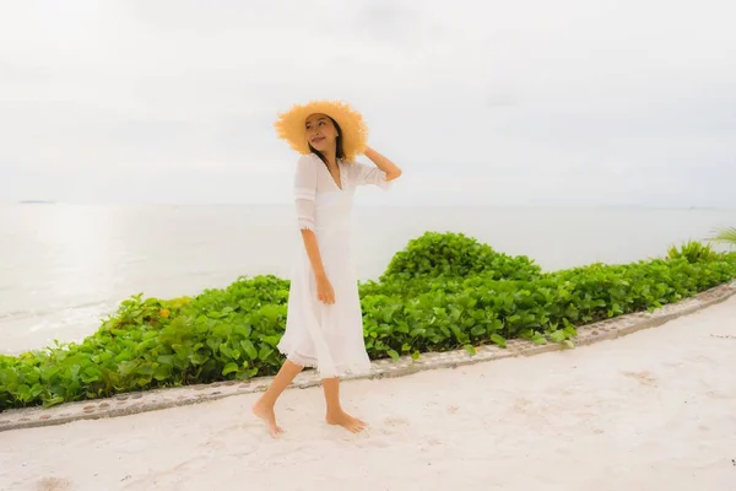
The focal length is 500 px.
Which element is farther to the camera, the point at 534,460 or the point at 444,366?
the point at 444,366

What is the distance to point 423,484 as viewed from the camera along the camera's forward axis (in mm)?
3041

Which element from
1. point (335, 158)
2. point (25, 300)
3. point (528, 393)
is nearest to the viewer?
point (335, 158)

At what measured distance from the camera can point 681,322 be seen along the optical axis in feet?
21.8

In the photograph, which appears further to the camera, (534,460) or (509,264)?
(509,264)

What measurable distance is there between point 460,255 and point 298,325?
22.7 ft

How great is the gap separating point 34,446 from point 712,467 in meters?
4.54

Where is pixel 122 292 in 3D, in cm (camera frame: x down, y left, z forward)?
(214, 1116, 2286)

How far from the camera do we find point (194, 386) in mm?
4410

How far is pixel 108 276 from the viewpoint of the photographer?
90.1 ft

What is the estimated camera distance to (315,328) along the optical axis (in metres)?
3.47

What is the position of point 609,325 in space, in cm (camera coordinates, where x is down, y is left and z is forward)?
(98, -295, 617)

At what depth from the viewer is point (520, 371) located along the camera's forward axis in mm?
4883

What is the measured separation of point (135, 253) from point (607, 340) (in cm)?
4074

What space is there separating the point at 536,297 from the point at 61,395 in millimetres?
5076

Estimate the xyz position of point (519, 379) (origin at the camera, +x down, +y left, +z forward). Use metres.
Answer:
(1.25, -1.41, 4.67)

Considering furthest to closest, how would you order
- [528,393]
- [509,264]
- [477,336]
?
[509,264] → [477,336] → [528,393]

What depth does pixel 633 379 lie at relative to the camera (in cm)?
464

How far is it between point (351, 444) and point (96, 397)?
2.30m

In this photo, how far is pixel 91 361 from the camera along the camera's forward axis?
4602 millimetres

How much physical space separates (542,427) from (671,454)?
82 centimetres

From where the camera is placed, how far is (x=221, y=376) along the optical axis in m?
4.63

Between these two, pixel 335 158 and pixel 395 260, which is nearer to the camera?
pixel 335 158
